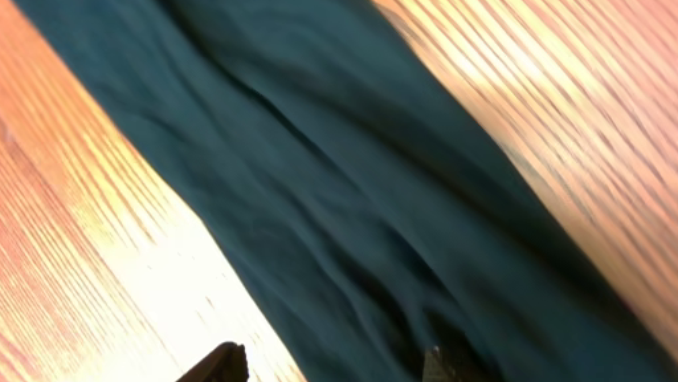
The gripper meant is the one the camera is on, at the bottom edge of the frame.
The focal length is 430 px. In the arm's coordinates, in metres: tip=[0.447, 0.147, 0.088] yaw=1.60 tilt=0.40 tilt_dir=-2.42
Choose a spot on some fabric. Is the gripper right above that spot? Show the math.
Fabric: pixel (397, 248)
Where the gripper would land: (392, 263)
Offset right in the image: about 0.002 m
Offset up in the image: about 0.007 m
Image right, in the arm's axes = (cos(yaw), sin(yaw)) = (cos(1.60), sin(1.60)) = (-0.029, 1.000)
Image up, in the arm's axes = (-sin(yaw), cos(yaw)) = (-1.000, -0.029)
Move = offset right * image right + offset up * image up = 0.002 * (-0.029, 1.000) + 0.007 * (-1.000, -0.029) = (-0.007, 0.002) m
Goal = tip + move = (0.447, 0.147) + (-0.007, 0.002) = (0.440, 0.149) m
Distance to move = sqrt((-0.007)^2 + 0.002^2) = 0.007 m
Lined up (within 0.02 m)? 0.007 < 0.02, so yes
